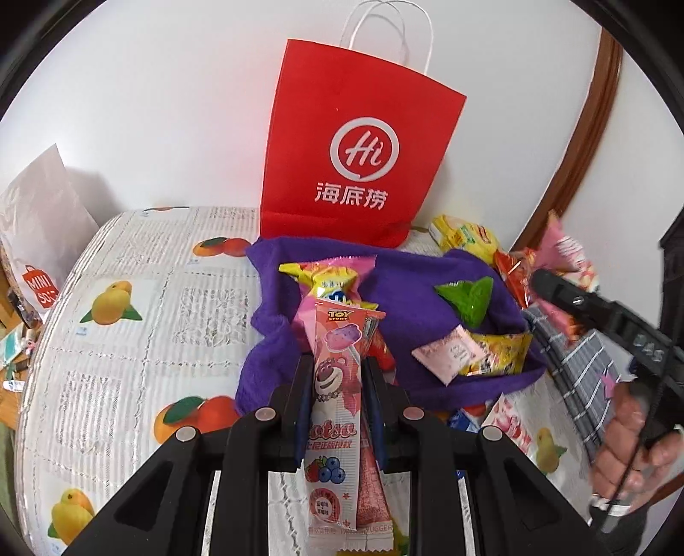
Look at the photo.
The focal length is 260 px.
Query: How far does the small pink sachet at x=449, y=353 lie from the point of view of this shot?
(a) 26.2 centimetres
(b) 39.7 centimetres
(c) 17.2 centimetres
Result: (a) 26.2 centimetres
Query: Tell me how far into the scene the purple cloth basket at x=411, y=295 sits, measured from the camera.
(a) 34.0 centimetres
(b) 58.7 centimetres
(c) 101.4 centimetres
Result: (a) 34.0 centimetres
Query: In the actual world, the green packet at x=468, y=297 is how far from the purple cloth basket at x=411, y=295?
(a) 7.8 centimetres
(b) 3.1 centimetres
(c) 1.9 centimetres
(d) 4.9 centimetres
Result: (a) 7.8 centimetres
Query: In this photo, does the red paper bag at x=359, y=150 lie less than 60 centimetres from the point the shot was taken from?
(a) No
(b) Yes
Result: (b) Yes
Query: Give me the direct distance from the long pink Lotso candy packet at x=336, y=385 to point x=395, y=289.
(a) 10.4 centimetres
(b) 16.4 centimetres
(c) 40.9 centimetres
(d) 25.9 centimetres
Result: (d) 25.9 centimetres
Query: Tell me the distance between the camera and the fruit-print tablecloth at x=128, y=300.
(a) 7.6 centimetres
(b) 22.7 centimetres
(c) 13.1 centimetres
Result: (b) 22.7 centimetres
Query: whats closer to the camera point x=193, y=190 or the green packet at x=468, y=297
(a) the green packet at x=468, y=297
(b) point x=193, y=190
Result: (a) the green packet at x=468, y=297
